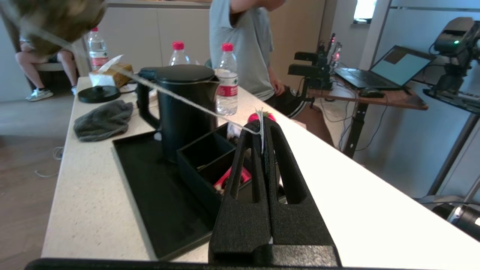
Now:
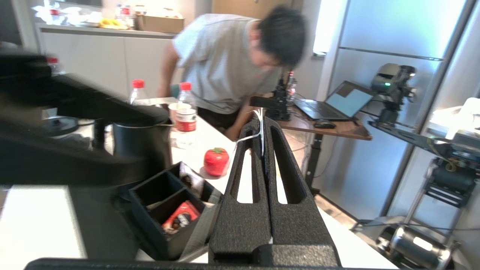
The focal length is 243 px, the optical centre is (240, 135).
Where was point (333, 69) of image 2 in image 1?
[381, 33]
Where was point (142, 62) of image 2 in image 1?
[175, 34]
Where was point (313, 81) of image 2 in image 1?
[352, 52]
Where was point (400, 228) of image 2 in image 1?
[458, 207]
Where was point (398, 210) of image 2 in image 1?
[449, 189]
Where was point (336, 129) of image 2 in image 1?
[385, 98]
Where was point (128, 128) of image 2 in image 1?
[172, 85]
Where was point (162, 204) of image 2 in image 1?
[212, 165]
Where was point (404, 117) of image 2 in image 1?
[468, 85]
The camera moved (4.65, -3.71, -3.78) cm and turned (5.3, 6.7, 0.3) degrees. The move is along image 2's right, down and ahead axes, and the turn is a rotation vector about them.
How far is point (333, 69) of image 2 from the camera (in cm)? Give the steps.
Match in image 1: (381, 33)
Lens distortion: small
Without the rotation = (381, 33) rotated by (-5.3, -6.7, -0.3) degrees = (341, 63)
Parallax in x = 341 - 333 = 8 px, too small to triangulate
Estimated depth: about 178.9 cm
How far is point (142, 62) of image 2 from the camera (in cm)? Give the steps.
Match in image 1: (175, 34)
Lens distortion: small
Without the rotation = (175, 34) rotated by (-5.3, -6.7, -0.3) degrees = (146, 57)
Parallax in y = 57 - 62 = -5 px, too small to triangulate
Estimated depth: about 214.3 cm
